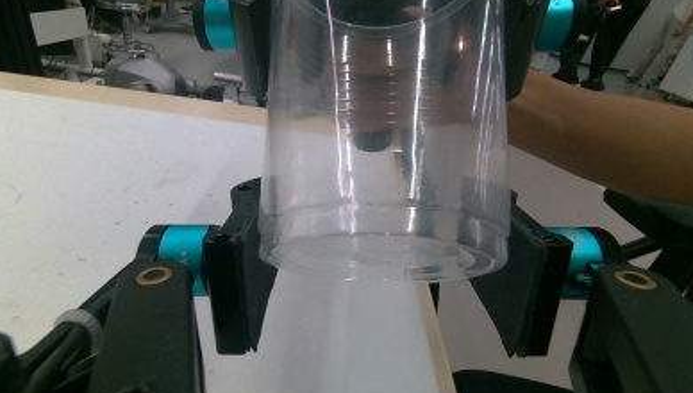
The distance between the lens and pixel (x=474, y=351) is 945 millimetres.
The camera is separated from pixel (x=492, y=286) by 94 millimetres.
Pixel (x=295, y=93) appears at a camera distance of 82 millimetres.
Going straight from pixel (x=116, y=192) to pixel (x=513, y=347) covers 332 millimetres.
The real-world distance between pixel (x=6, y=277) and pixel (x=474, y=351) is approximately 944 millimetres.
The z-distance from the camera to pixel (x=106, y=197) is 312 millimetres.
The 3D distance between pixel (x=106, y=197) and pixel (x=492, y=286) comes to 320 millimetres.
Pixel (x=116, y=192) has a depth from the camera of 321 millimetres.
